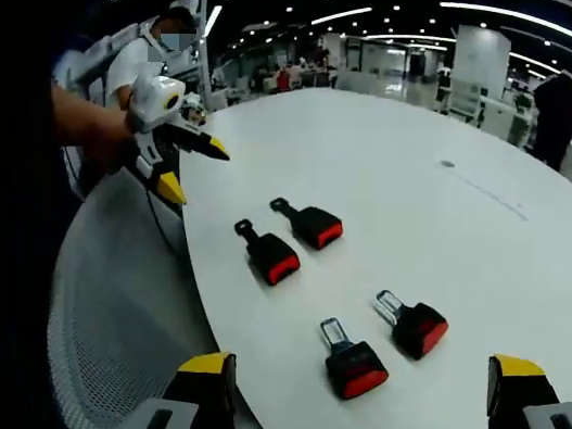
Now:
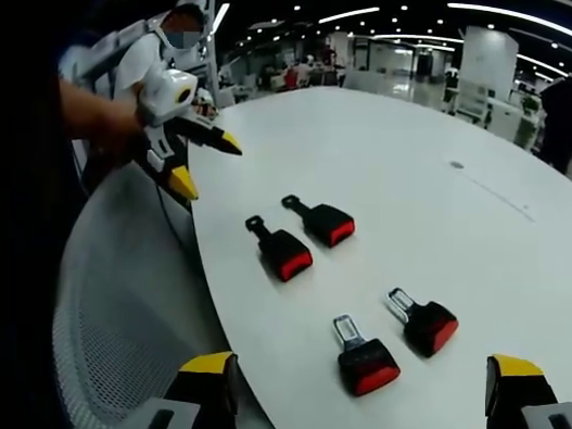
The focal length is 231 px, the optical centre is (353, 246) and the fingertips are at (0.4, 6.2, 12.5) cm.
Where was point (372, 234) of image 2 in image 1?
[361, 235]
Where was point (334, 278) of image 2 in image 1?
[322, 281]
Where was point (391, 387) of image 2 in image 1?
[380, 390]
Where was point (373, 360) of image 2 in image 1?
[361, 363]
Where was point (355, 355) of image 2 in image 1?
[343, 358]
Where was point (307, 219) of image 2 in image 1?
[295, 222]
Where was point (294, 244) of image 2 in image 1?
[282, 248]
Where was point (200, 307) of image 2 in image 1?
[191, 311]
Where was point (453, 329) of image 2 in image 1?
[442, 331]
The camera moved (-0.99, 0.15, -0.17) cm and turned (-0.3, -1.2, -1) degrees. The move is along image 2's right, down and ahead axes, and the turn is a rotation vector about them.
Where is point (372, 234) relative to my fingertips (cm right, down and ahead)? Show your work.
Match in image 1: (361, 235)
Lens distortion: small
With the camera's turn undone = (361, 235) rotated by (0.3, 1.2, 1) degrees = (366, 234)
Disparity in x = 366 - 372 = -6 px, too small to triangulate
Estimated depth ~ 35.4 cm
Right of the camera = (x - centre x) * depth / focal length = (372 - 353) * 35.4 / 231 = 2.9 cm
Down from the camera = (y - centre y) * depth / focal length = (234 - 246) * 35.4 / 231 = -1.8 cm
From the fingertips = (right, down, depth) - fingertips = (2.9, -1.8, 35.4) - (0.4, 6.2, 12.5) = (2.5, -8.0, 22.9) cm
Between the fingers? no
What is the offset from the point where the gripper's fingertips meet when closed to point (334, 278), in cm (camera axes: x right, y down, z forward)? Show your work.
Match in image 1: (322, 281)
Lens distortion: small
With the camera's turn undone = (322, 281) rotated by (0.3, 1.2, 1) degrees = (326, 279)
Disparity in x = 326 - 334 = -8 px, too small to triangulate
Estimated depth ~ 29.5 cm
Right of the camera = (x - centre x) * depth / focal length = (334 - 353) * 29.5 / 231 = -2.4 cm
Down from the camera = (y - centre y) * depth / focal length = (278 - 246) * 29.5 / 231 = 4.1 cm
From the fingertips = (right, down, depth) - fingertips = (-2.4, 4.1, 29.5) - (0.4, 6.2, 12.5) = (-2.8, -2.1, 17.0) cm
Between the fingers? no
